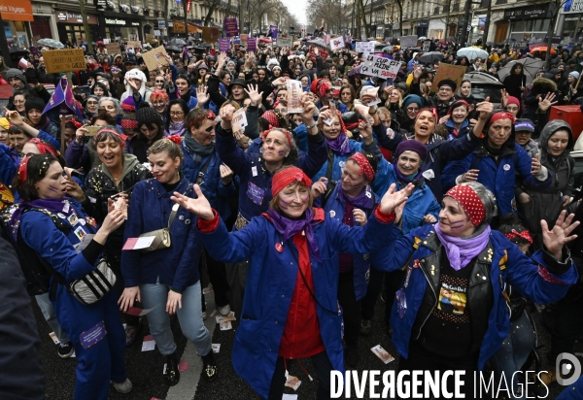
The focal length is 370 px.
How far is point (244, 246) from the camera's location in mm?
2318

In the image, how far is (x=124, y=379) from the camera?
3.17m

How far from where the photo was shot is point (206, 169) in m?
3.99

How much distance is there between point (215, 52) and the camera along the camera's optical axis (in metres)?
21.8

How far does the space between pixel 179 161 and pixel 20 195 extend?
110cm

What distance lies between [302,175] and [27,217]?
185 centimetres

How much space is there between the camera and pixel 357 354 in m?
3.52

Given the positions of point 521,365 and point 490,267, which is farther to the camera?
point 521,365

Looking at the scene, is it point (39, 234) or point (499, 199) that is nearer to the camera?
point (39, 234)

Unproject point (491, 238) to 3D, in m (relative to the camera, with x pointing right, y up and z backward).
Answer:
(1.34, -0.26, -2.47)

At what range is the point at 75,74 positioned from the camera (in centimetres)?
1262

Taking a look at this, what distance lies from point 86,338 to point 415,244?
2400mm

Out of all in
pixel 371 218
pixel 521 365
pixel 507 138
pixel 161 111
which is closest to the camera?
pixel 371 218

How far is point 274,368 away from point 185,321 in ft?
3.33

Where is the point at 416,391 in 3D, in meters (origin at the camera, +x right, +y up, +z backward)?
(0.96, -1.47, -2.83)

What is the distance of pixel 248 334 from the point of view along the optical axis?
246cm

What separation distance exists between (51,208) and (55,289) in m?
0.58

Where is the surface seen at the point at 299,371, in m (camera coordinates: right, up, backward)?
(0.08, -1.60, -3.45)

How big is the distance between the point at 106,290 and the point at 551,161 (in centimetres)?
475

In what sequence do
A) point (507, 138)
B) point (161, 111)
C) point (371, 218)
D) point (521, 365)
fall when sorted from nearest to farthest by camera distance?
point (371, 218) → point (521, 365) → point (507, 138) → point (161, 111)

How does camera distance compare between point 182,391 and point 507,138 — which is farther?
point 507,138

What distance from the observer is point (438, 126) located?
4.91 m

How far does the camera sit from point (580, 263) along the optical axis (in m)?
2.89
